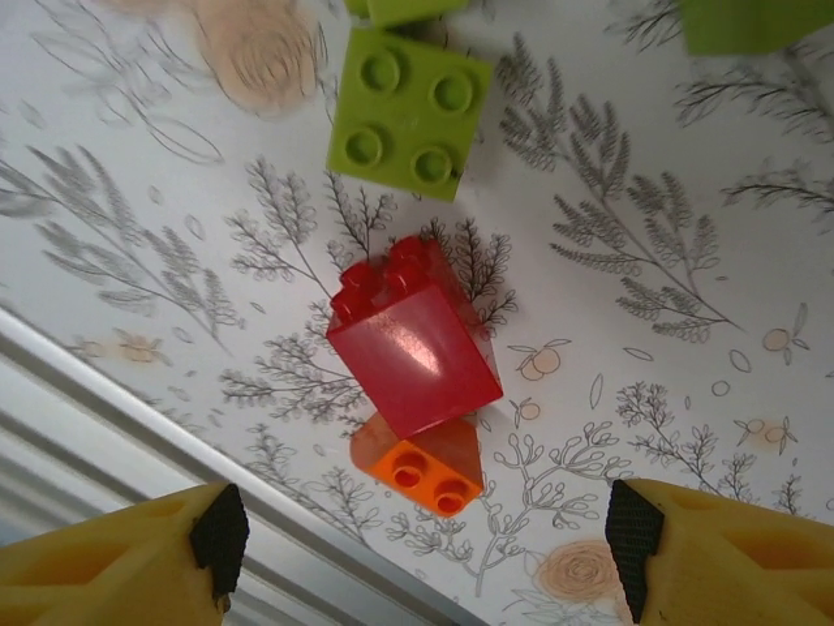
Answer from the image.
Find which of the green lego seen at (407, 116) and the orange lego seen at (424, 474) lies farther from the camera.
The orange lego sits farther back.

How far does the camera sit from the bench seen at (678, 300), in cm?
Close to 15.5 centimeters.

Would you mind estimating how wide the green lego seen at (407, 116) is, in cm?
That'd be about 3.1 centimeters.

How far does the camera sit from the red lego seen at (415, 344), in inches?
Roughly 4.9 inches from the viewpoint.

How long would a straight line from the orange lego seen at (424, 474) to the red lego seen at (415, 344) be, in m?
Approximately 0.045 meters.

